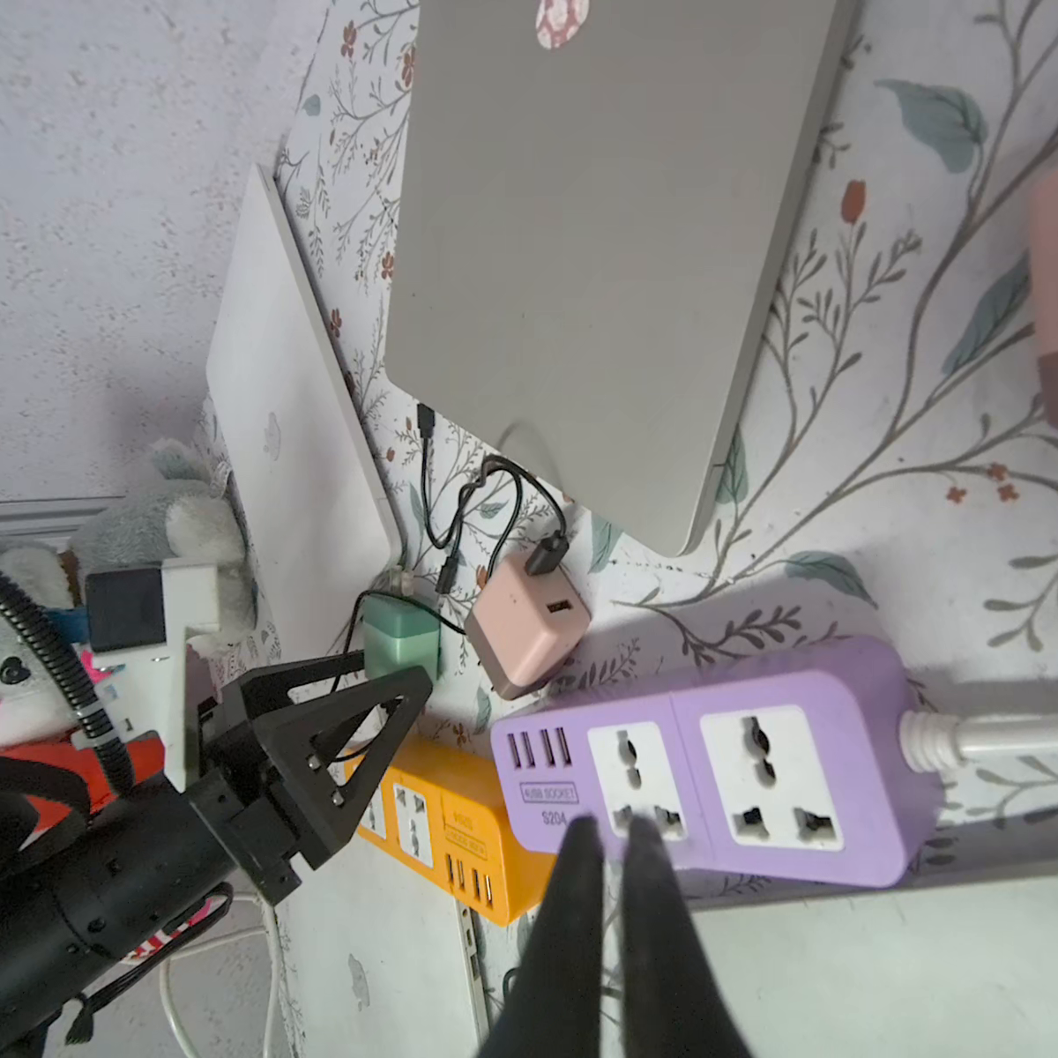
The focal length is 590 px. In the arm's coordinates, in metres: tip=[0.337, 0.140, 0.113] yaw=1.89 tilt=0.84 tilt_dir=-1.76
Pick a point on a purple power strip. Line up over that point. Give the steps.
Purple power strip: pixel (751, 751)
Where the gripper would land: (819, 720)
Error right in the image ≈ -0.018 m
Error up in the image ≈ -0.014 m
Image right, in the arm's axes = (cos(yaw), sin(yaw)) = (cos(1.89), sin(1.89)) = (-0.314, 0.949)
Image up, in the arm's axes = (-sin(yaw), cos(yaw)) = (-0.949, -0.314)
Move = error right · image right + error up · image up = -0.018 · (-0.314, 0.949) + (-0.014) · (-0.949, -0.314) = (0.019, -0.013) m
Goal = tip + move = (0.337, 0.140) + (0.019, -0.013) = (0.356, 0.127) m
Distance to move = √(0.019² + (-0.013)²) = 0.023 m
Lined up already (within 0.02 m)? 0.023 ≥ 0.02, so no
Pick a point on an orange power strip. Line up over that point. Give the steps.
Orange power strip: pixel (434, 821)
Where the gripper would land: (819, 720)
Error right in the image ≈ -0.189 m
Error up in the image ≈ -0.104 m
Image right, in the arm's axes = (cos(yaw), sin(yaw)) = (cos(1.89), sin(1.89)) = (-0.314, 0.949)
Image up, in the arm's axes = (-sin(yaw), cos(yaw)) = (-0.949, -0.314)
Move = error right · image right + error up · image up = -0.189 · (-0.314, 0.949) + (-0.104) · (-0.949, -0.314) = (0.158, -0.147) m
Goal = tip + move = (0.337, 0.140) + (0.158, -0.147) = (0.495, -0.007) m
Distance to move = √(0.158² + (-0.147)²) = 0.216 m
Lined up already (within 0.02 m)? 0.216 ≥ 0.02, so no
